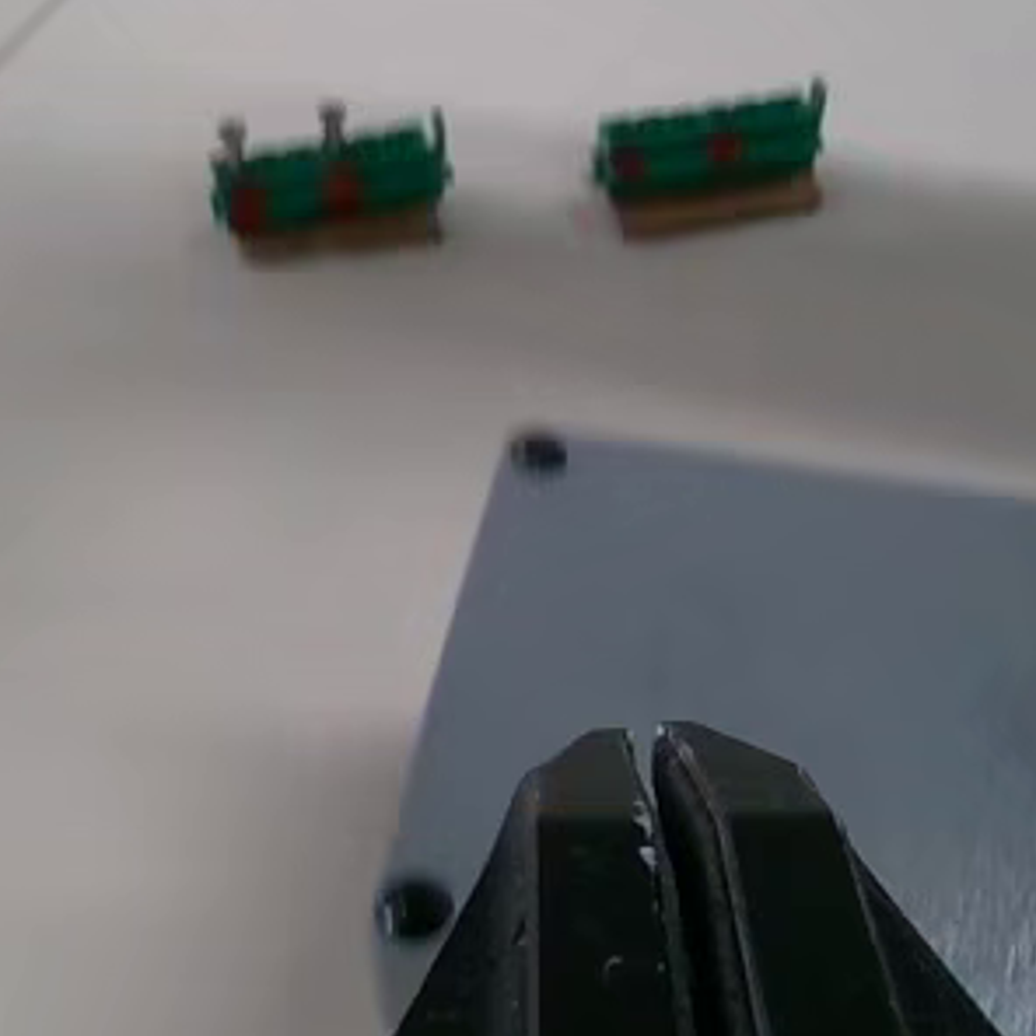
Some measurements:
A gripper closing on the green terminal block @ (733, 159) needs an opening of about 2.4 cm.
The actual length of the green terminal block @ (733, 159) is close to 4.9 cm.
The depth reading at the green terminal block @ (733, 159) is 28.6 cm.
